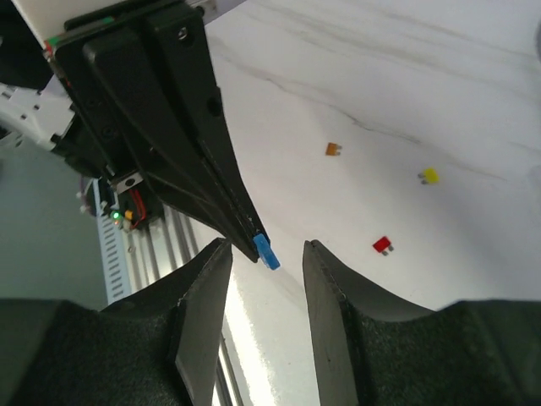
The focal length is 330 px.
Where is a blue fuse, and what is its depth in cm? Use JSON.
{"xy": [267, 255], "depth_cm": 16.8}
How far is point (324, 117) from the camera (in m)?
0.487
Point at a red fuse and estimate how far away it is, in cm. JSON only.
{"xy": [382, 245], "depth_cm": 38.8}
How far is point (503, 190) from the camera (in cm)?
36.9
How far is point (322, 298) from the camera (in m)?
0.096
